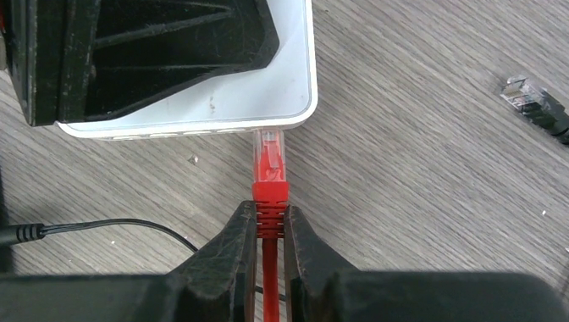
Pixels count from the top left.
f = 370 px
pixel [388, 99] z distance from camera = 17 cm
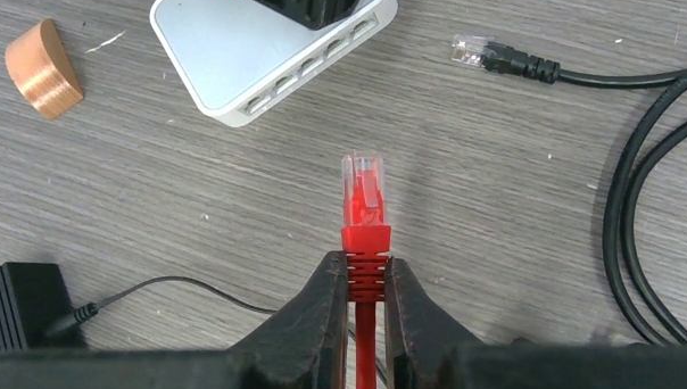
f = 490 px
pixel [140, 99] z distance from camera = 26 cm
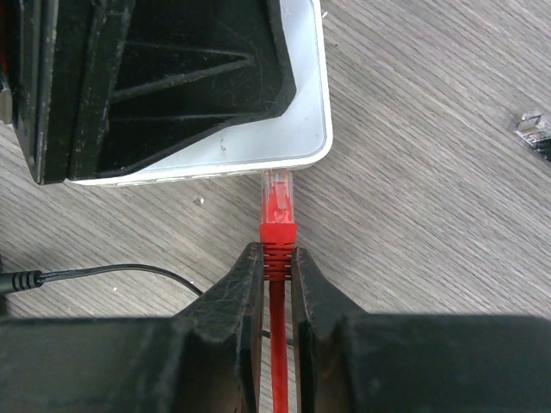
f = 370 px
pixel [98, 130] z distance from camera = 7 cm
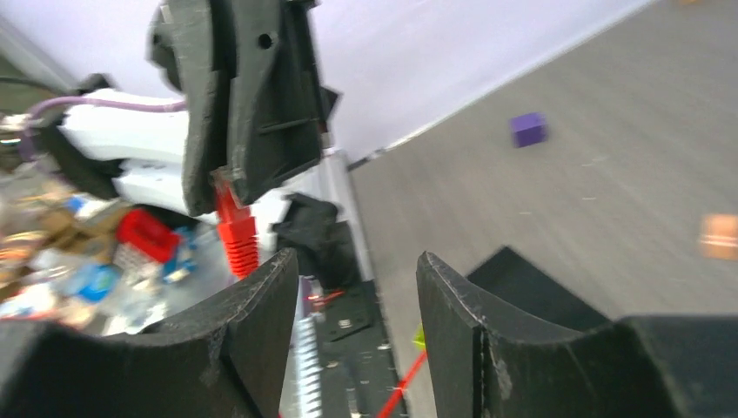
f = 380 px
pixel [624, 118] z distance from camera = 50 cm
